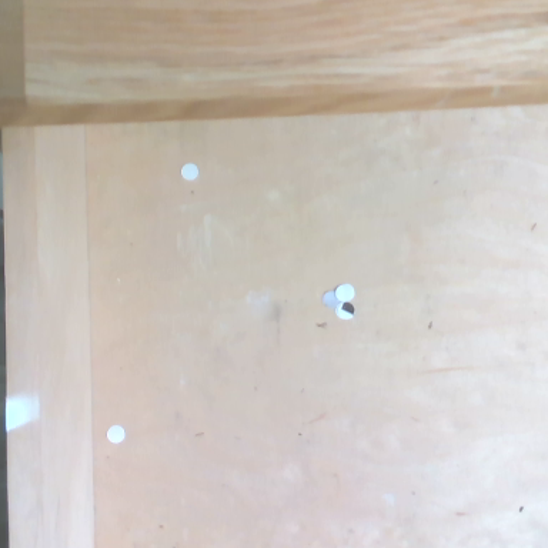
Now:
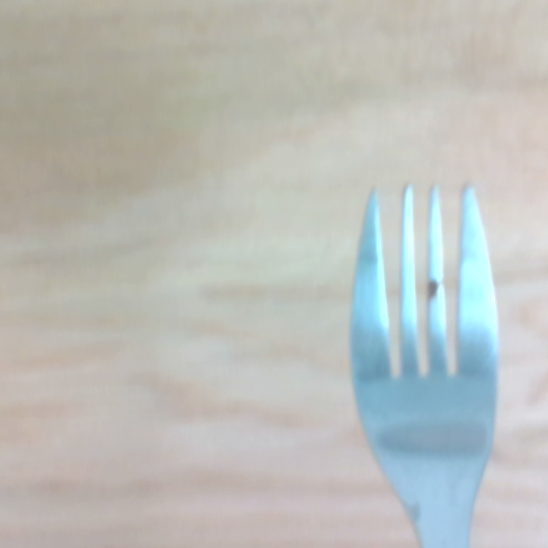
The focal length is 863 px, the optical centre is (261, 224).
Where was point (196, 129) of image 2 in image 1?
out of view
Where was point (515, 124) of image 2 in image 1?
out of view
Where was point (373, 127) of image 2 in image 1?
out of view
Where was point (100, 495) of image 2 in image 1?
out of view
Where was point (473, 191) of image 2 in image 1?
out of view
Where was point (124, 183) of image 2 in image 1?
out of view
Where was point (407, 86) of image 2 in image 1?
out of view
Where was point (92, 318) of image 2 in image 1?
out of view
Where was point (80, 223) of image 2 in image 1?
out of view
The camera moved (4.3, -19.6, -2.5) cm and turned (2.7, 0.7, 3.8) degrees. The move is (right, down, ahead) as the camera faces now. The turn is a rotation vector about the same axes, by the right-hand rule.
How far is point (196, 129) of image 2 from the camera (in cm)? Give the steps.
In image 1: out of view, so can't triangulate
Estimated depth ≈ 25.5 cm
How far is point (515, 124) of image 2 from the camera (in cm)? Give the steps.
In image 1: out of view, so can't triangulate
Estimated depth ≈ 25.3 cm
